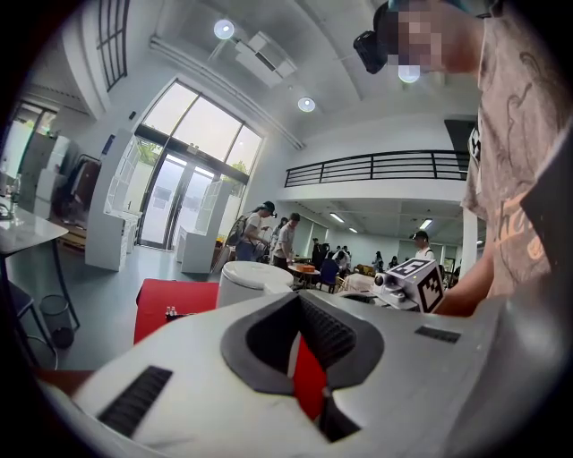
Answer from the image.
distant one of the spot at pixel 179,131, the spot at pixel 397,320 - The spot at pixel 179,131
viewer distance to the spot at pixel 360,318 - 6.1 centimeters
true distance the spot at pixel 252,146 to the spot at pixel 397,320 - 407.4 centimeters
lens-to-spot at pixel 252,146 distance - 327.4 centimeters
